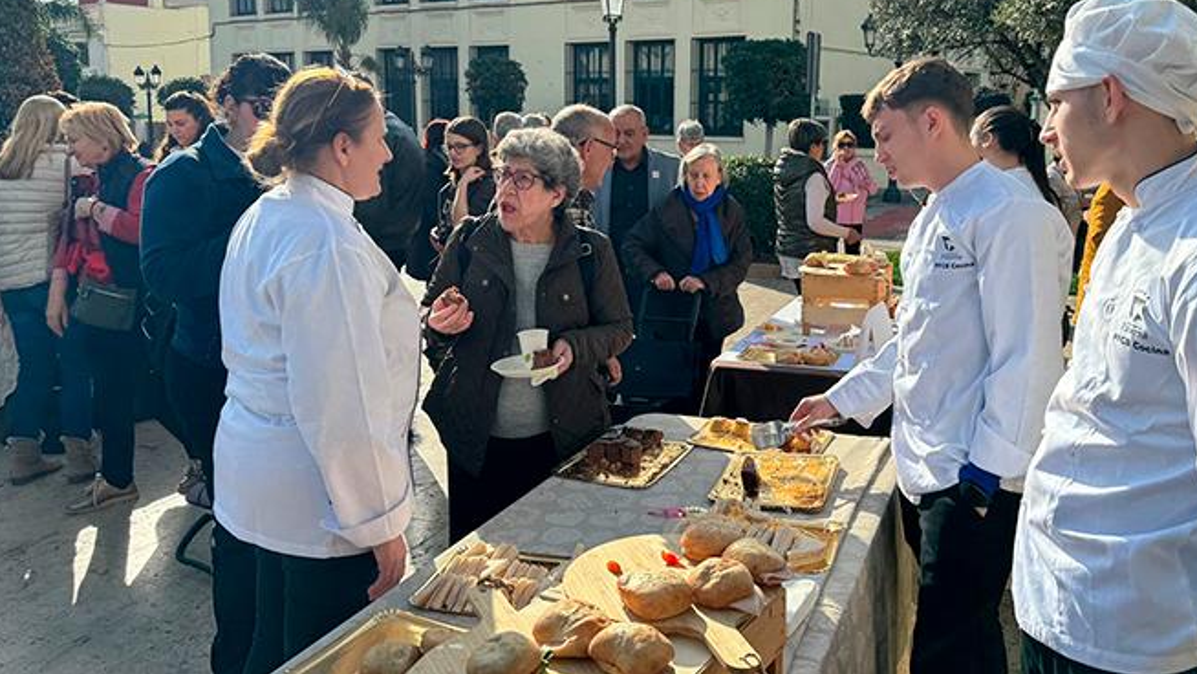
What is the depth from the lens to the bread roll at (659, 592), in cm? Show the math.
Edge pixels: (618, 595), (692, 595)
True size parallel to the image plane ≈ 13.0 cm
Apparent size = 692 - 618 = 74 px
Focal length ≈ 900 px
Distance = focal length × true size / apparent size = 900 × 13.0 / 74 = 158.1 cm
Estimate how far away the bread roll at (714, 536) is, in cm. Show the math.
Edge pixels: (680, 535), (743, 535)
True size parallel to the image plane ≈ 13.5 cm
Apparent size = 743 - 680 = 63 px
Distance = focal length × true size / apparent size = 900 × 13.5 / 63 = 192.9 cm
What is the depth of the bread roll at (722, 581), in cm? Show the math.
Edge pixels: (688, 582), (754, 582)
True size parallel to the image plane ≈ 12.1 cm
Apparent size = 754 - 688 = 66 px
Distance = focal length × true size / apparent size = 900 × 12.1 / 66 = 165.0 cm
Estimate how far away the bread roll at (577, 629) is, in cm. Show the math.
Edge pixels: (590, 604), (551, 657)
True size parallel to the image plane ≈ 11.1 cm
Apparent size = √((590 - 551)² + (657 - 604)²) = 66 px
Distance = focal length × true size / apparent size = 900 × 11.1 / 66 = 151.4 cm
